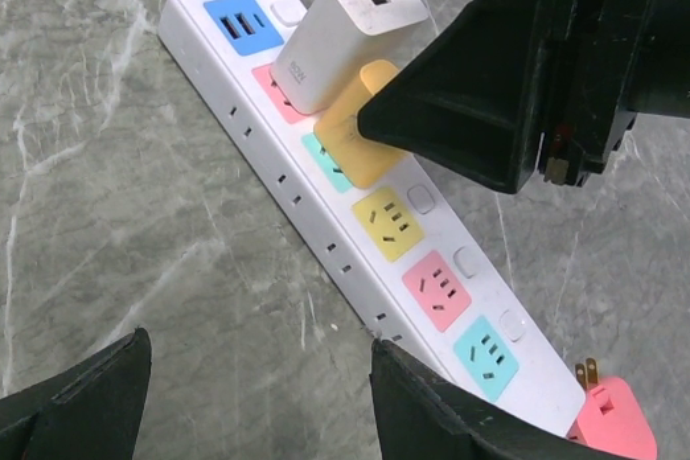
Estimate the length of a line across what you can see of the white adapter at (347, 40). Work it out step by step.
Actual span ≈ 3.4 cm
Endpoints: (315, 0), (365, 62)
Span in pixels = √((365 − 315)² + (62 − 0)²) = 80 px
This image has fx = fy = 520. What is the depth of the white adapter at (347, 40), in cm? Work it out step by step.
Distance = focal length × actual span ÷ span in pixels = 520 × 3.4 ÷ 80 = 22.1 cm
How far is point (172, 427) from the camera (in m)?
0.208
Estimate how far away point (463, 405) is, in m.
0.095
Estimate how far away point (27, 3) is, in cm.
24.6
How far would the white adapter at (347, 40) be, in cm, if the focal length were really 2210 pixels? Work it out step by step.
Distance = focal length × actual span ÷ span in pixels = 2210 × 3.4 ÷ 80 = 93.9 cm
